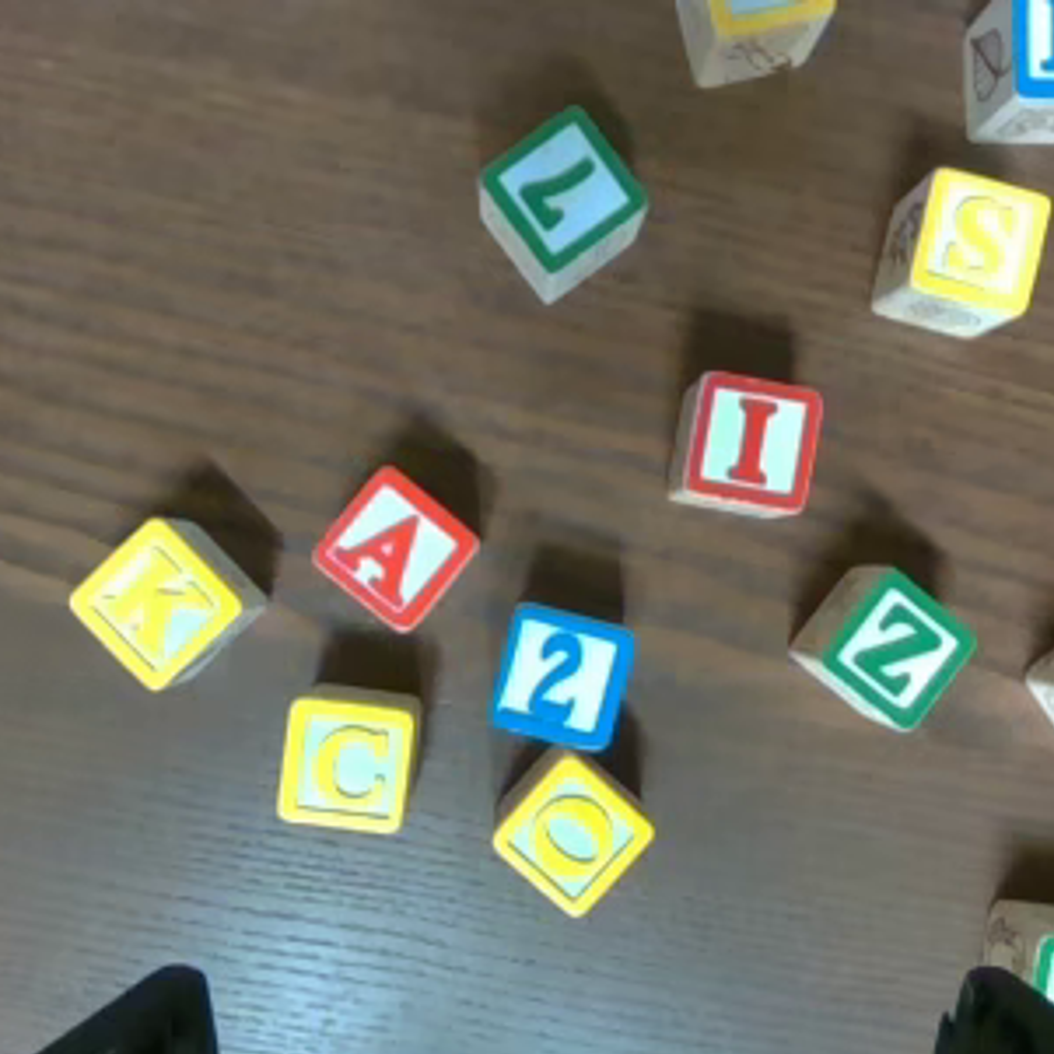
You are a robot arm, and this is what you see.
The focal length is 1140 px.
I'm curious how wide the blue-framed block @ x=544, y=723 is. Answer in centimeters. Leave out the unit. 2.9
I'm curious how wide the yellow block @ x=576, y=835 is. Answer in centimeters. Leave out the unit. 3.2
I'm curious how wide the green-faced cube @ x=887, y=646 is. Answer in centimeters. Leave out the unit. 3.7
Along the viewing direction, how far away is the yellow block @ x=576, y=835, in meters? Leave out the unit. 0.276
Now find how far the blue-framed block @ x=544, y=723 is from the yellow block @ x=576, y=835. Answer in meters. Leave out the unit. 0.028
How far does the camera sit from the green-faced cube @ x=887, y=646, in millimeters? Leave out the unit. 277
